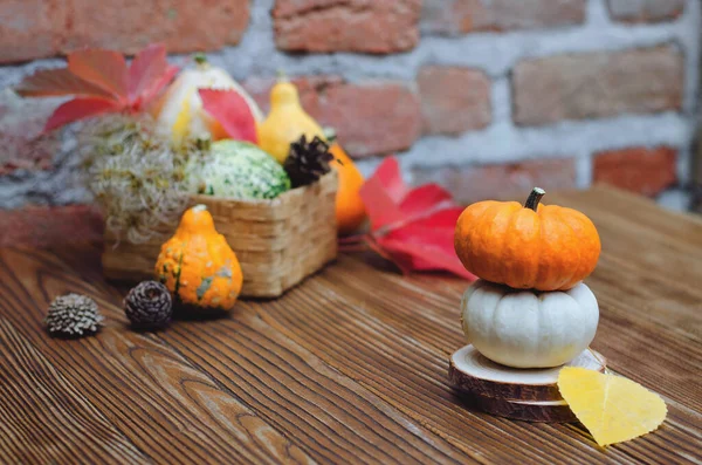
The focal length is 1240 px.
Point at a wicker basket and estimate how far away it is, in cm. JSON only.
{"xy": [254, 239], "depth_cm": 100.7}
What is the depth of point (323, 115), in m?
1.298
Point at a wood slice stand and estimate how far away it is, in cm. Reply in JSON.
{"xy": [515, 385], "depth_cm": 80.8}
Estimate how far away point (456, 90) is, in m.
1.363
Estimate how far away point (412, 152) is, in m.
1.364
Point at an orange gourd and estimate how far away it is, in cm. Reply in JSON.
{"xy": [527, 244], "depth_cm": 80.3}
